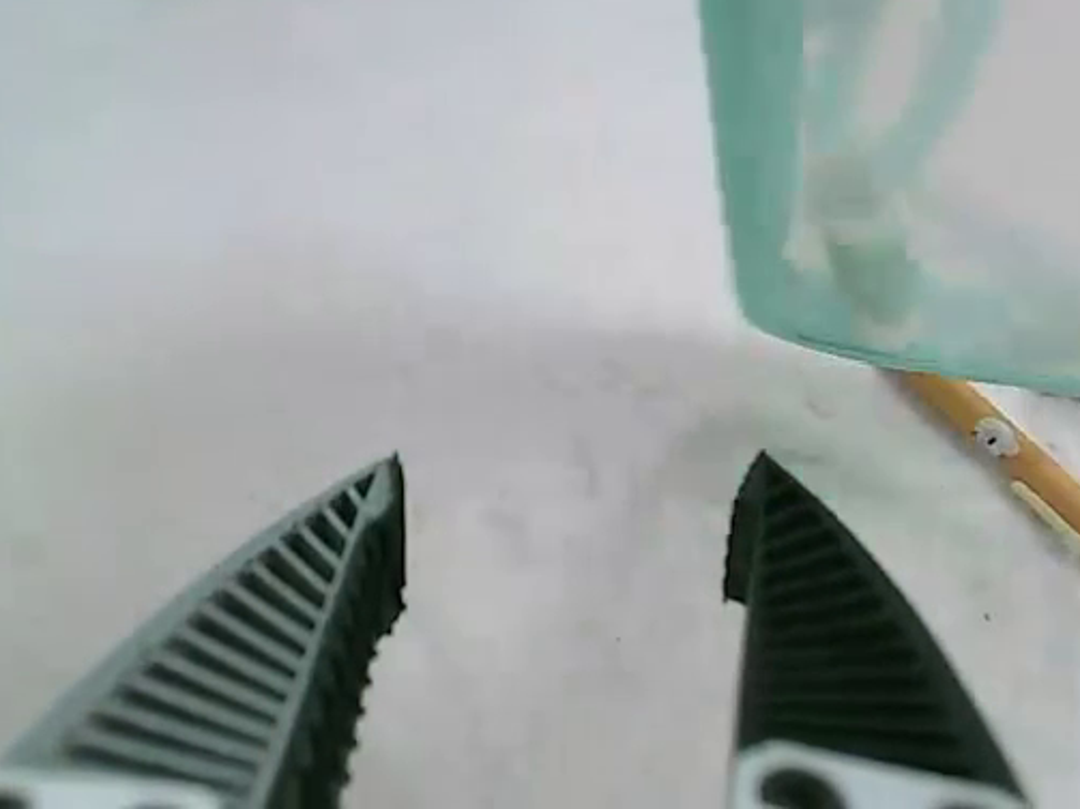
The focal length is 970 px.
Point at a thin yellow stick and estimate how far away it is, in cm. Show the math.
Pixel: (1040, 475)
Edge pixels: (1015, 496), (1051, 456)
Span in the image = sqrt((1051 - 1015)^2 + (496 - 456)^2) = 54 px
Actual span: about 1.4 cm
Depth = focal length * actual span / span in the image = 970 * 1.4 / 54 = 25.1 cm
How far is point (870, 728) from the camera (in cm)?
8.2
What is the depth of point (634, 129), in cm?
34.9
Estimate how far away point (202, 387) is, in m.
0.298
